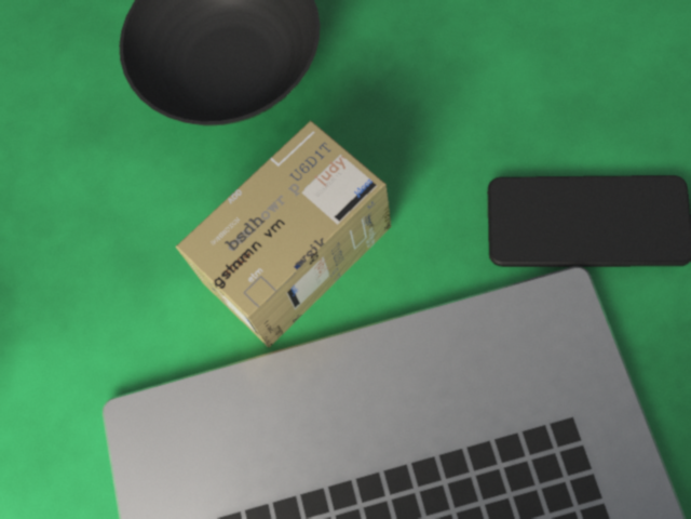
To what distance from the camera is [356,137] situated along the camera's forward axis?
2.274ft

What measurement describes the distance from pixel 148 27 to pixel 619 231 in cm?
39.8

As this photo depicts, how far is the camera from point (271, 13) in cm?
72.8

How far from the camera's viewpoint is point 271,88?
70.9cm

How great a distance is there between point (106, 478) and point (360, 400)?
18.4 centimetres

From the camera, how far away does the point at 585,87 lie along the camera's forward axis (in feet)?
2.261

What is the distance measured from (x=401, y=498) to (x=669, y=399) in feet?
0.632

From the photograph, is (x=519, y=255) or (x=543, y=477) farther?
(x=519, y=255)

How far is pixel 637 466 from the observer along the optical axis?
0.576 m

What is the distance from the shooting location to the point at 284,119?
705 mm

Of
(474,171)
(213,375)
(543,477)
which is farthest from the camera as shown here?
(474,171)

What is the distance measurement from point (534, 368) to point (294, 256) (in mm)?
179

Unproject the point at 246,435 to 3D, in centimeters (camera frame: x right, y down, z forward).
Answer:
(-6.7, 11.9, 60.8)

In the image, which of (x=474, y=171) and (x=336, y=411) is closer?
(x=336, y=411)

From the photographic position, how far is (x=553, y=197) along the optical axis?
651mm

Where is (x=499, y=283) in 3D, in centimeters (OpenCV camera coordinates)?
(11.0, 1.7, 64.1)

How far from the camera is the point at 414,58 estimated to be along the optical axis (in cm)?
71.3
